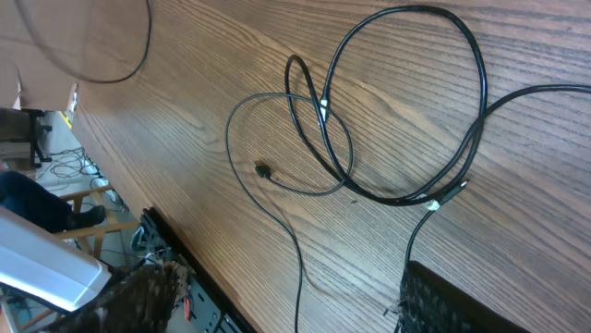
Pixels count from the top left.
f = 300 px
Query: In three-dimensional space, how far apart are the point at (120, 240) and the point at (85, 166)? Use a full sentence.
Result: In the real scene, the point at (120, 240) and the point at (85, 166) are separated by 40.1 in, point to point.
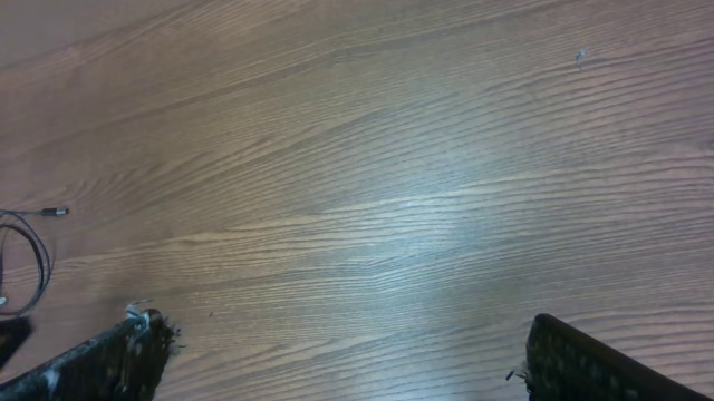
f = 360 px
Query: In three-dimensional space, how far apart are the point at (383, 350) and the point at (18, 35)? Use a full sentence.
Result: In the real scene, the point at (383, 350) and the point at (18, 35) are separated by 33.7 in, point to point.
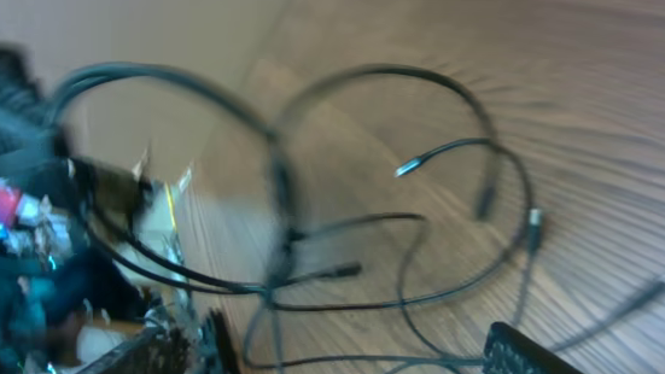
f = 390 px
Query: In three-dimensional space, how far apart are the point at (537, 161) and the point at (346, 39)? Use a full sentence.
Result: In the real scene, the point at (537, 161) and the point at (346, 39) are separated by 15.6 in, point to point.
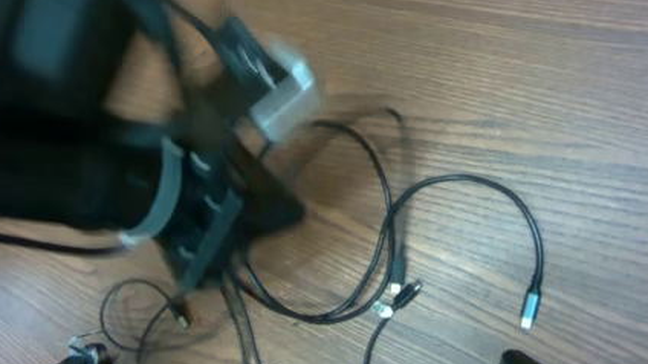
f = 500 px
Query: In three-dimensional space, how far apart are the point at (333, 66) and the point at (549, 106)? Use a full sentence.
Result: In the real scene, the point at (333, 66) and the point at (549, 106) are separated by 8.0 in, point to point.
